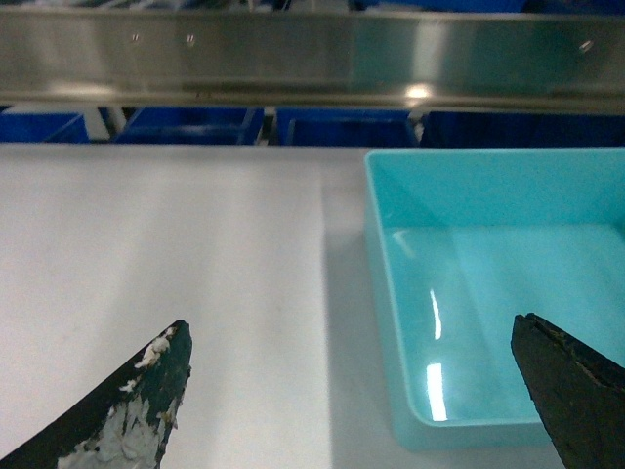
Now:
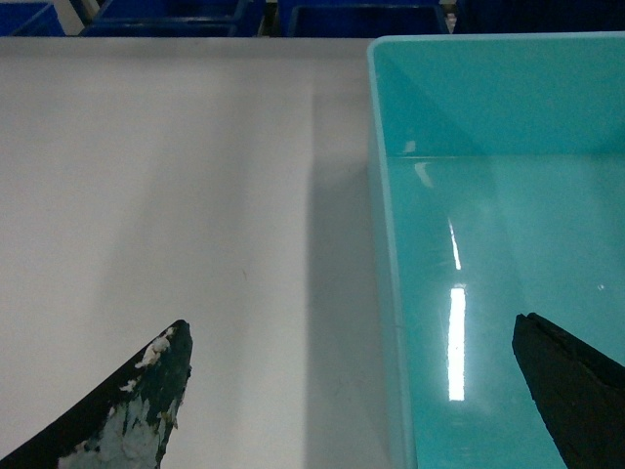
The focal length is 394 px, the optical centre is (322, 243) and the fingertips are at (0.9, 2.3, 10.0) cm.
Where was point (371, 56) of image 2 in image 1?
[367, 162]
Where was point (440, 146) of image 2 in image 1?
[416, 220]
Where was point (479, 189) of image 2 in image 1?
[445, 249]
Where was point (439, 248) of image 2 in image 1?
[421, 289]
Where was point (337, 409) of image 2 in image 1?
[352, 400]
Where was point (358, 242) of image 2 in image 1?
[361, 286]
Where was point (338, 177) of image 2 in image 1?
[341, 242]
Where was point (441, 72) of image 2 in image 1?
[419, 173]
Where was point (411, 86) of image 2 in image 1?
[397, 182]
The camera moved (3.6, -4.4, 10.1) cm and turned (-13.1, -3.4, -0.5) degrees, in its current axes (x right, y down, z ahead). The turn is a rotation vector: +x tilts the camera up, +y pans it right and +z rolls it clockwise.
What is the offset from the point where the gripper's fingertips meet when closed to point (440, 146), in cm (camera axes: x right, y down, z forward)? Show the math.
Match in image 1: (416, 220)
Lens distortion: small
With the camera's turn undone = (416, 220) rotated by (13.1, 3.4, 0.5) degrees = (446, 127)
Parallax in y = 127 − 146 = -19 px
Pixels from centre = 127 − 243 = -116 px
Depth = (focal length × move down − pixels from centre × move ahead) ÷ parallax = (394 × (-4.4) − (-116) × 10.1) ÷ (-19) = (-1733.6 − (-1171.6)) ÷ (-19) = -562 ÷ (-19) = 29.6 cm
Right of the camera = (x − centre x) × depth ÷ focal length = (440 − 322) × 29.6 ÷ 394 = 8.9 cm
Down from the camera = (y − centre y) × depth ÷ focal length = (146 − 243) × 29.6 ÷ 394 = -7.3 cm
From the fingertips = (right, down, depth) − fingertips = (8.9, -7.3, 29.6) − (0.9, 2.3, 10.0) = (8.0, -9.6, 19.6) cm
Is that point where the fingertips would close? no
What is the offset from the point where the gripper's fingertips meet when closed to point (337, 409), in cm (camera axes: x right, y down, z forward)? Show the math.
Match in image 1: (352, 400)
Lens distortion: small
With the camera's turn undone = (352, 400) rotated by (13.1, 3.4, 0.5) degrees = (372, 304)
Parallax in y = 304 − 409 = -105 px
Pixels from centre = 304 − 243 = 61 px
Depth = (focal length × move down − pixels from centre × move ahead) ÷ parallax = (394 × (-4.4) − 61 × 10.1) ÷ (-105) = (-1733.6 − 616.1) ÷ (-105) = -2349.7 ÷ (-105) = 22.4 cm
Right of the camera = (x − centre x) × depth ÷ focal length = (337 − 322) × 22.4 ÷ 394 = 0.9 cm
Down from the camera = (y − centre y) × depth ÷ focal length = (409 − 243) × 22.4 ÷ 394 = 9.4 cm
From the fingertips = (right, down, depth) − fingertips = (0.9, 9.4, 22.4) − (0.9, 2.3, 10.0) = (0.0, 7.1, 12.4) cm
Is that point where the fingertips would close? no
